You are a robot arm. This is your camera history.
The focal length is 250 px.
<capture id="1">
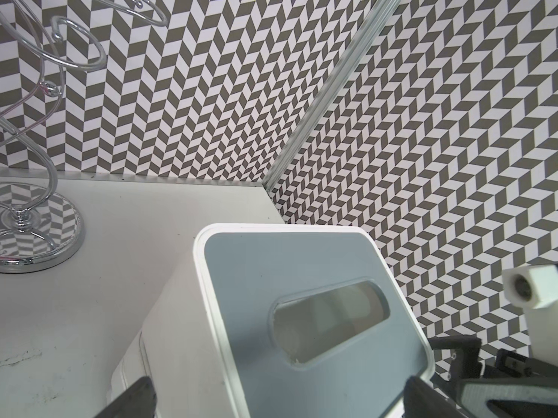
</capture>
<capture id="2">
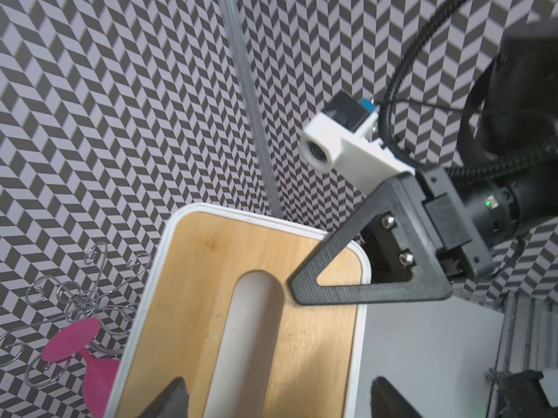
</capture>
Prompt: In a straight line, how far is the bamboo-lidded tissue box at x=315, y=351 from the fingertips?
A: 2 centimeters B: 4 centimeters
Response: B

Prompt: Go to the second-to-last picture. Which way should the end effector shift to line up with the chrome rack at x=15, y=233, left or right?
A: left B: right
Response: A

